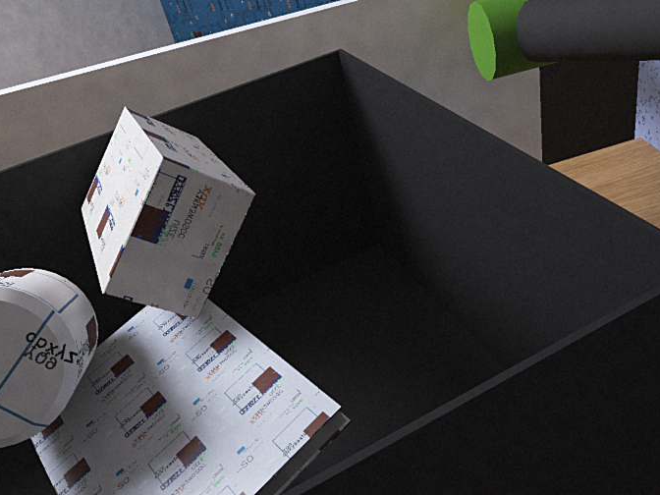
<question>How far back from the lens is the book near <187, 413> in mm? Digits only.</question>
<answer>381</answer>
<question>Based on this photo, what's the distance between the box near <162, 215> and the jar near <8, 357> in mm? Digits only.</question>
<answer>111</answer>
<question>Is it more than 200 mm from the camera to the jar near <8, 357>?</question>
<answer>yes</answer>
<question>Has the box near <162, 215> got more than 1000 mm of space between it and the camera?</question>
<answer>no</answer>
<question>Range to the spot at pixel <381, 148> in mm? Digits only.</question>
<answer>601</answer>
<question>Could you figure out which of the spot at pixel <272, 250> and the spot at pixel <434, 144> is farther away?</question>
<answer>spot at pixel <272, 250></answer>
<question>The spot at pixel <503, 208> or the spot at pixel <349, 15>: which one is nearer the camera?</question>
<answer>spot at pixel <503, 208></answer>
